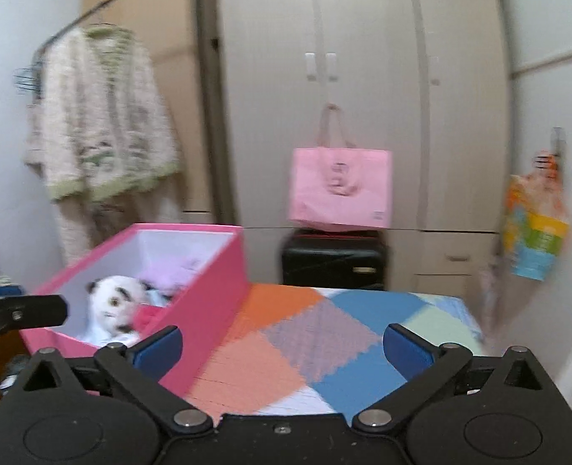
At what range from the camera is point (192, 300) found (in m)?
0.317

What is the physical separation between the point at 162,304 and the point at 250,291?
0.497ft

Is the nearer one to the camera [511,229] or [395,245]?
[511,229]

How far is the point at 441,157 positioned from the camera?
3.268 feet

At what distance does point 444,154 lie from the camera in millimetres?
991

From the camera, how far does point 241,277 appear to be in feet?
1.522

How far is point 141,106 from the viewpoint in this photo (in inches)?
41.13

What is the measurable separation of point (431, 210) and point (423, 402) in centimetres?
114.4

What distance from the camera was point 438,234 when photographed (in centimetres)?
110.0

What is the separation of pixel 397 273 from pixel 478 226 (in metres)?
0.387

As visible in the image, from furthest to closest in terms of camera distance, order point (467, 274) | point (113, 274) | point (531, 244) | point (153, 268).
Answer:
point (467, 274) > point (531, 244) > point (153, 268) > point (113, 274)

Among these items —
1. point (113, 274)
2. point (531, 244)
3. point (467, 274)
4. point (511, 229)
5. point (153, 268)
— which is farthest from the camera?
point (467, 274)

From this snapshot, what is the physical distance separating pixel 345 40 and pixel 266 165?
0.541m

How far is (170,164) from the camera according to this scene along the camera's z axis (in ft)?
3.772

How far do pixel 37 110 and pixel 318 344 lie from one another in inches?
59.08

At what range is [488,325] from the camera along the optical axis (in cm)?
99.6

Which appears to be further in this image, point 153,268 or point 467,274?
point 467,274

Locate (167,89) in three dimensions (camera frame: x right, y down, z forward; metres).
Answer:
(-0.501, -0.625, 1.177)

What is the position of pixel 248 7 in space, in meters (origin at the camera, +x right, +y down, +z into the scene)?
(-0.132, -0.826, 0.918)

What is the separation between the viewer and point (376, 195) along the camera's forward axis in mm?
954

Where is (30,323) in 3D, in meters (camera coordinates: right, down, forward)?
(-0.137, 0.045, 0.121)

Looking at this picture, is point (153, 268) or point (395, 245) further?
point (395, 245)

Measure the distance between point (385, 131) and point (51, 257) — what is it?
165.8 centimetres
